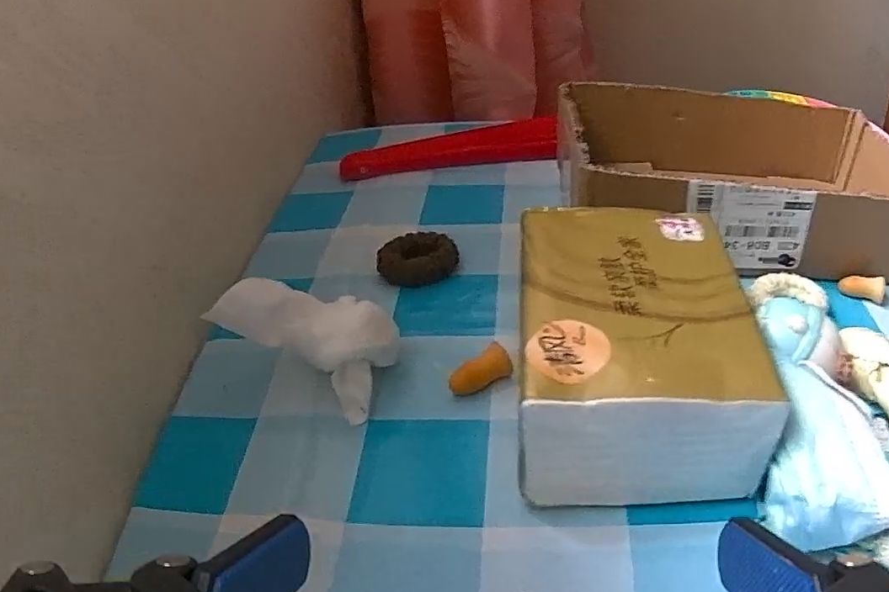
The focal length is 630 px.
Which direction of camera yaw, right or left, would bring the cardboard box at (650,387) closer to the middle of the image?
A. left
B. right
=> B
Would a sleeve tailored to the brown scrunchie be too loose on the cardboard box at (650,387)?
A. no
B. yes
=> A
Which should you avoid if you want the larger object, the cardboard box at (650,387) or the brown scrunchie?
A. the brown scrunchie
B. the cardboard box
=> A
